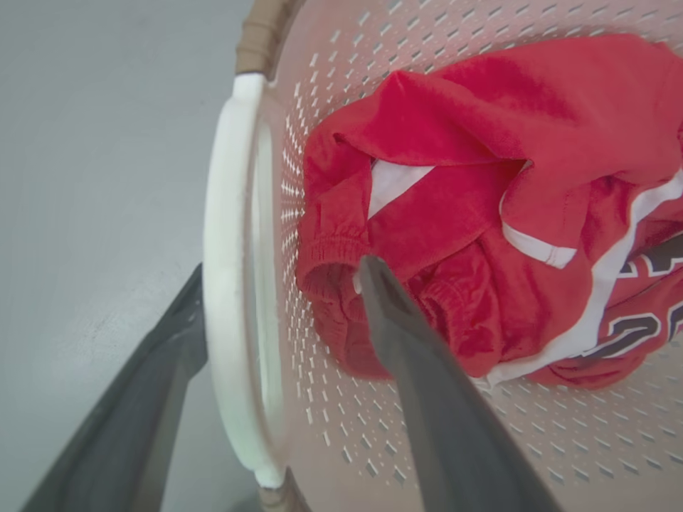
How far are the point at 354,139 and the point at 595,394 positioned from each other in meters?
0.22

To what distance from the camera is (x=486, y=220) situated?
20.6 centimetres

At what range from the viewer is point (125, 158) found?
0.24 m

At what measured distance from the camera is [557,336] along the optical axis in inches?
8.32

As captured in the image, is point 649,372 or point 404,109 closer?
point 404,109

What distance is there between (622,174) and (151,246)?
0.961 ft

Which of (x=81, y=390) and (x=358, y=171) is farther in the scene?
(x=81, y=390)

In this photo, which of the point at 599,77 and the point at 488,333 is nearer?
the point at 599,77

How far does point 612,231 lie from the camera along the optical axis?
0.20 meters

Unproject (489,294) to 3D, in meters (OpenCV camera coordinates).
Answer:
(0.087, 0.023, 0.219)

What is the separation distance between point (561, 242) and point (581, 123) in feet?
0.21

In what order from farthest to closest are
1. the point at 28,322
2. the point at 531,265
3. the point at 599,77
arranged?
the point at 28,322
the point at 531,265
the point at 599,77

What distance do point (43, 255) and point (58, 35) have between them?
17.3 centimetres

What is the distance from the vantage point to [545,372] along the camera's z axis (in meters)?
0.24

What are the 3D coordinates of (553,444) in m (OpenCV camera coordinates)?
(0.119, 0.106, 0.209)

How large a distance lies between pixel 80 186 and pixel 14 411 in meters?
0.20

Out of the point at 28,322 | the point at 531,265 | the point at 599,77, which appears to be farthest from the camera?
the point at 28,322

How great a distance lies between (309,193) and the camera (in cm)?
21.4

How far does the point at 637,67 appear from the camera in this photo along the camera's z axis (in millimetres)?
175

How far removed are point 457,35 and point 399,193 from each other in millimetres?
88

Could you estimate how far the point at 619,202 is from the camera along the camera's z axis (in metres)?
0.20

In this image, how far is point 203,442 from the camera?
258mm

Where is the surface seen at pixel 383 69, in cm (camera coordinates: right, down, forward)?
(2.3, -10.3, 19.2)
